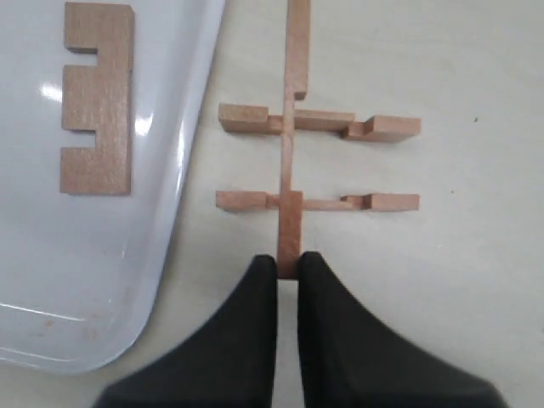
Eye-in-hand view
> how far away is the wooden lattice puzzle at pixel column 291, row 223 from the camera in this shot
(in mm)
120 millimetres
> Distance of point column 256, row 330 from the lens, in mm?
76 millimetres
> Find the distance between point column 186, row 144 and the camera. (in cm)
16.7 centimetres
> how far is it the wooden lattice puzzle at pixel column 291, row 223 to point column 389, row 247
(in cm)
7.5 centimetres
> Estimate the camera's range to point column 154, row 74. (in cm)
17.3 centimetres
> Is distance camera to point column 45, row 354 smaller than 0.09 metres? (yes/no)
no
